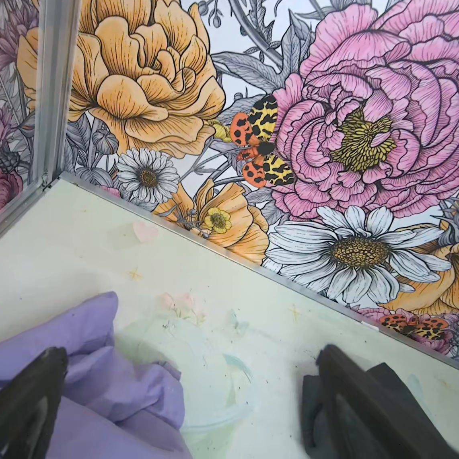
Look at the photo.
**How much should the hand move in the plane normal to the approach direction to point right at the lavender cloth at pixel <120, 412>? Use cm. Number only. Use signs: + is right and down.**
-7.2, 21.1

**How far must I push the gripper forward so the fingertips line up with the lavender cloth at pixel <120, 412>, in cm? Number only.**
10.0

